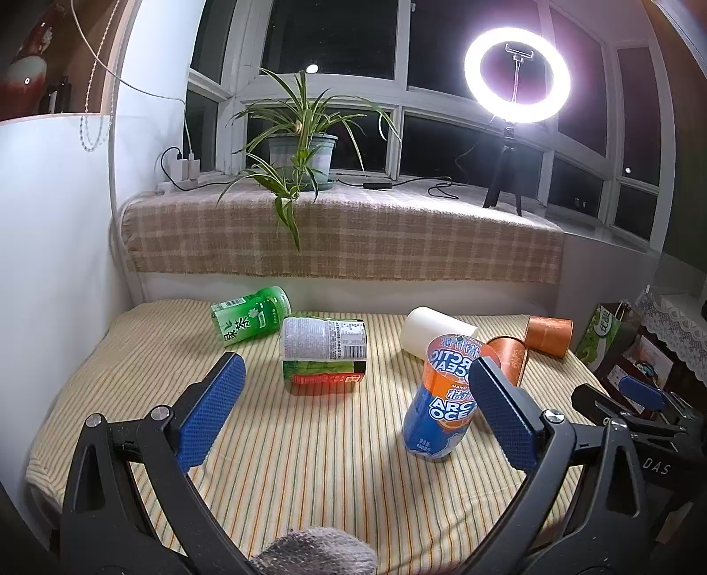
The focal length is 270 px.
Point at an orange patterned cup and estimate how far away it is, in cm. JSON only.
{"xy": [508, 358], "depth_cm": 29.4}
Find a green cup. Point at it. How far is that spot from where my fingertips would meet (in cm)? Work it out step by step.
Where the fingertips would meet: at (353, 353), depth ≈ 13.1 cm
Green cup: at (252, 319), depth ≈ 37.0 cm
Forward = object depth - fingertip depth = 37.0 - 13.1 = 23.9 cm
Right of the fingertips ≈ -14.5 cm
Down from the fingertips ≈ 1.8 cm
Straight-line distance = sqrt(forward^2 + right^2 + down^2) = sqrt(23.9^2 + (-14.5)^2 + 1.8^2) = 28.0 cm
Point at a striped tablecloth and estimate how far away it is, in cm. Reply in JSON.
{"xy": [309, 465], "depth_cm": 22.1}
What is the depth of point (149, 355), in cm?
31.4
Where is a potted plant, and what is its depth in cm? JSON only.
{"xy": [301, 155], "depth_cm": 36.2}
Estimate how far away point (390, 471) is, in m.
0.22
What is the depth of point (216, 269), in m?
0.45
